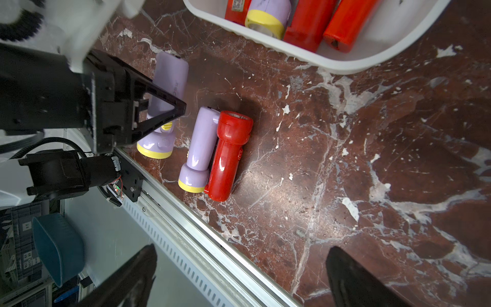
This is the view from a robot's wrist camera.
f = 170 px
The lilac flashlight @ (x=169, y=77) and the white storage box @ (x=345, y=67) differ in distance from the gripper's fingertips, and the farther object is the lilac flashlight.
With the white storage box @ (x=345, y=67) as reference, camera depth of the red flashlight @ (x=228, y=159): farther.
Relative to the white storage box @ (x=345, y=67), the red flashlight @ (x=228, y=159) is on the left in the image.
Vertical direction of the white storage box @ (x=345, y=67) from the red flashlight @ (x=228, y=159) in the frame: up
